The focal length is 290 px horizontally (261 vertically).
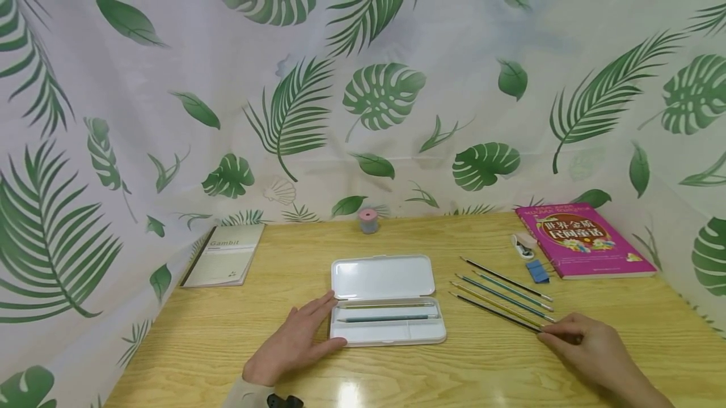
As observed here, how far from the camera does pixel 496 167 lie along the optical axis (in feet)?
2.122

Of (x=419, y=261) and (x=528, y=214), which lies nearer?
(x=419, y=261)

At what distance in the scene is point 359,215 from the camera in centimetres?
72.6

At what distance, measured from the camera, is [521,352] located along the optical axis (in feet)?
1.583

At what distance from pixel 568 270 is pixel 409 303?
32.5cm

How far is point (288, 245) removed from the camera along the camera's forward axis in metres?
0.729

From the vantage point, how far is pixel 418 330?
1.682ft

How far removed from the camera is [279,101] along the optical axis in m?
0.545

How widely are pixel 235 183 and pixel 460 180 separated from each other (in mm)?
528

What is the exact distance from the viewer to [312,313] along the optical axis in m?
0.502

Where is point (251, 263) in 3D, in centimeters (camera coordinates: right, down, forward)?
(-23.9, 15.5, 68.9)

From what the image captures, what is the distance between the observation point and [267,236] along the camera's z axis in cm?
76.4

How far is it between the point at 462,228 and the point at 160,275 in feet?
2.237

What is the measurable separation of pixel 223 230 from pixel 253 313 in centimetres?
30.7

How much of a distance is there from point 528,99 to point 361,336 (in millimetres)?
559

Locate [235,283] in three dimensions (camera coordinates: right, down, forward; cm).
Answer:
(-25.8, 19.6, 64.4)

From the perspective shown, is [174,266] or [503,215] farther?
[503,215]

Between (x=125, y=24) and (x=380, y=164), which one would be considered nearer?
(x=125, y=24)

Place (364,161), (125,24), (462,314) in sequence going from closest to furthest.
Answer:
(125,24), (462,314), (364,161)

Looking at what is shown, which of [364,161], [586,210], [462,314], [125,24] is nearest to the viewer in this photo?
[125,24]

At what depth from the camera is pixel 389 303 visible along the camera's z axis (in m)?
0.561

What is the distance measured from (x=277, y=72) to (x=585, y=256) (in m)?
0.722

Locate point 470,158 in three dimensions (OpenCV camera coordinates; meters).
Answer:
(0.253, -0.107, 0.632)
